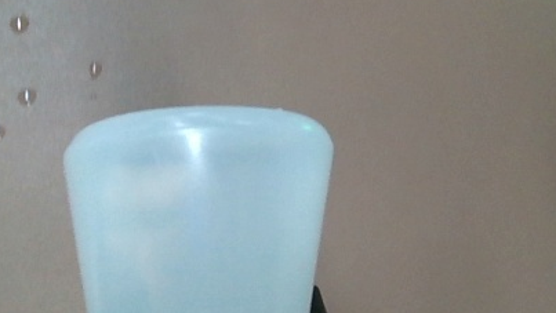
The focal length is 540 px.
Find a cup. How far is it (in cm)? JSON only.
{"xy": [197, 203], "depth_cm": 11.5}
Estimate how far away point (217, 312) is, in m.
0.114
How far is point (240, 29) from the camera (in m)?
0.357
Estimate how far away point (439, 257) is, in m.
0.358
